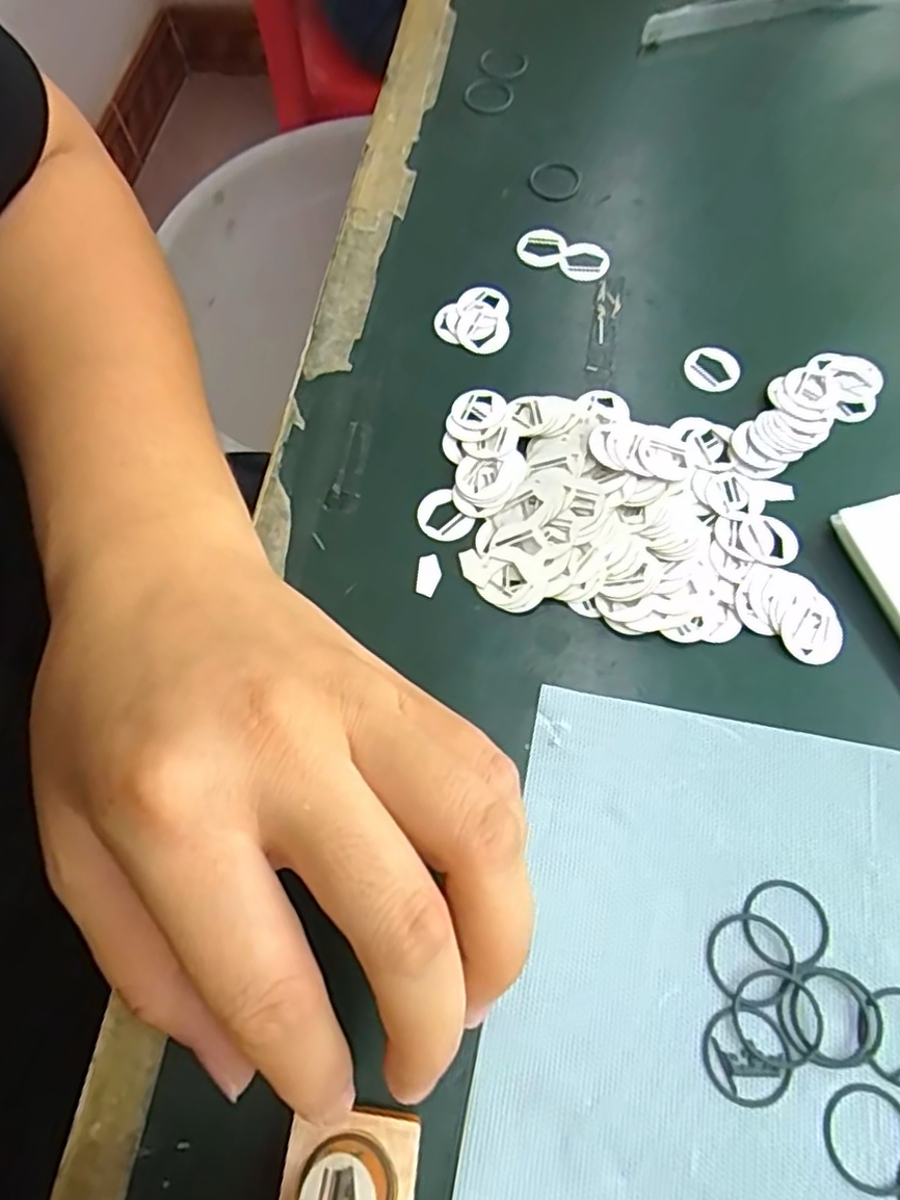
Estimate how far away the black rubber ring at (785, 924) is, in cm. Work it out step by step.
Edge pixels: (743, 922), (828, 922)
Physical size ≈ 2.1 cm
Apparent size = 828 − 743 = 85 px
Focal length ≈ 700 px
Depth = focal length × physical size ÷ apparent size = 700 × 2.1 ÷ 85 = 17.3 cm
